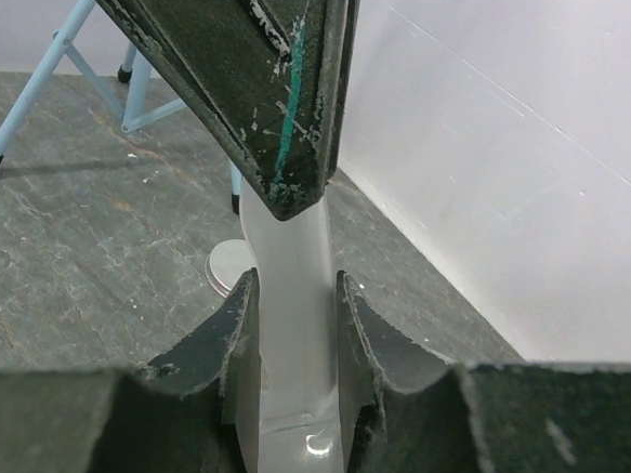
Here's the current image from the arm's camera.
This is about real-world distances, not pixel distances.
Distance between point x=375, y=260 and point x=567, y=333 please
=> roughly 25.6 cm
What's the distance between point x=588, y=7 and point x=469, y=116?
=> roughly 17.6 cm
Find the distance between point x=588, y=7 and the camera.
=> roughly 51.6 cm
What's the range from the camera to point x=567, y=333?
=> roughly 59.0 cm
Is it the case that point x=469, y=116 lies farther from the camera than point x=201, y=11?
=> yes
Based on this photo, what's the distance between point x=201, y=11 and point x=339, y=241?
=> roughly 52.8 cm
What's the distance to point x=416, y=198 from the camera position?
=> roughly 70.8 cm
